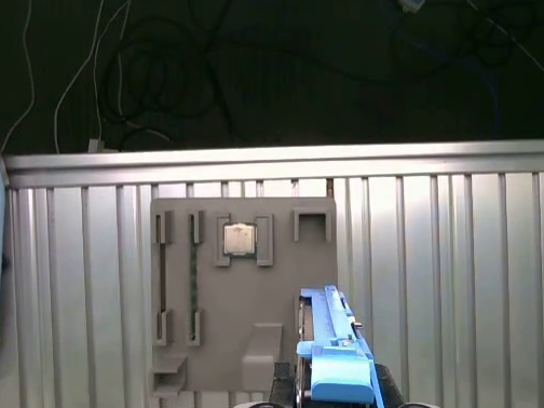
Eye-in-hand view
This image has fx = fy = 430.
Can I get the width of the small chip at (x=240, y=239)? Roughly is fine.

3 centimeters

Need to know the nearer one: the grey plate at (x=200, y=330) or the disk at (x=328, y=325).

the disk

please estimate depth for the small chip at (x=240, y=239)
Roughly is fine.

47 centimeters

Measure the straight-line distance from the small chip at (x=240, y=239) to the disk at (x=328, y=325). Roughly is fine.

30 centimeters

